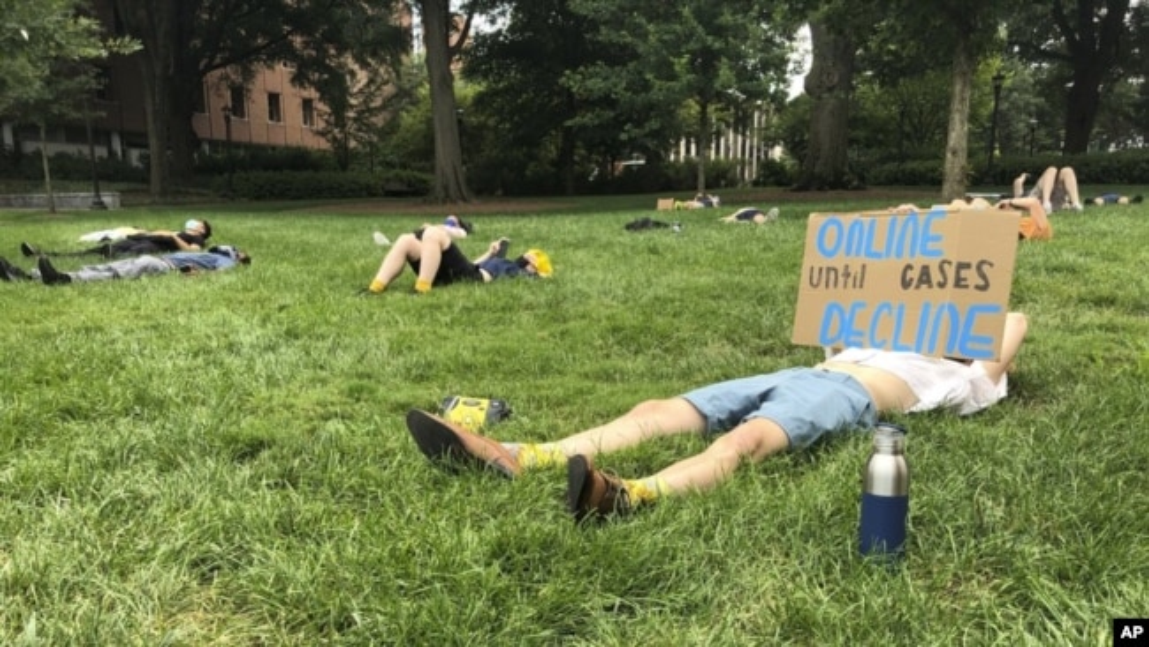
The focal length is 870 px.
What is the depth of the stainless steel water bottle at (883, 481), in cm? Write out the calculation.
Endpoints: (889, 423), (881, 555)
Actual size ≈ 33.8 cm
Apparent size = sqrt((889 - 881)^2 + (555 - 423)^2) = 132 px
Depth = focal length * actual size / apparent size = 870 * 33.8 / 132 = 222.8 cm
